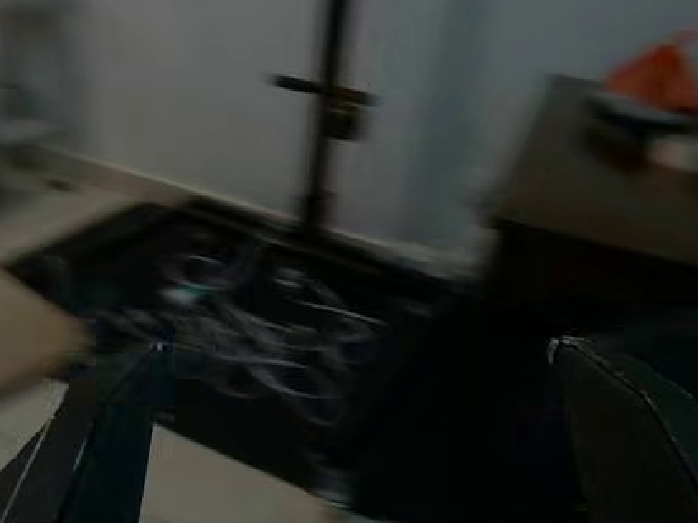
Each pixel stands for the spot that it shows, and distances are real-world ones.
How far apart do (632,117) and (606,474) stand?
1.02m

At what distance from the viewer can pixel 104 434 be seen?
0.08 meters

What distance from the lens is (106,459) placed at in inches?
3.09

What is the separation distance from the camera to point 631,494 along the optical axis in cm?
8.5

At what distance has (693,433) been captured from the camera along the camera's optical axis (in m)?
0.08

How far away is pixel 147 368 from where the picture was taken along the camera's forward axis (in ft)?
0.32

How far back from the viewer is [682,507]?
0.247ft

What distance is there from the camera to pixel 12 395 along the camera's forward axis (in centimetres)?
34.4

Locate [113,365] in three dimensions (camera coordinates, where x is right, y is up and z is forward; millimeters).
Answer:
(-34, -15, 93)

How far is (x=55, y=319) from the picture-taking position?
0.41 m

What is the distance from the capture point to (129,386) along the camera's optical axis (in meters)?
0.09

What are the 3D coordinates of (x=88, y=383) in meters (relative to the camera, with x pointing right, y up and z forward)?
(-0.035, -0.016, 0.087)

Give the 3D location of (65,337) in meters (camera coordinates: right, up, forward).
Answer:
(-0.172, -0.046, 0.392)

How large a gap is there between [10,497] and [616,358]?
0.08 metres
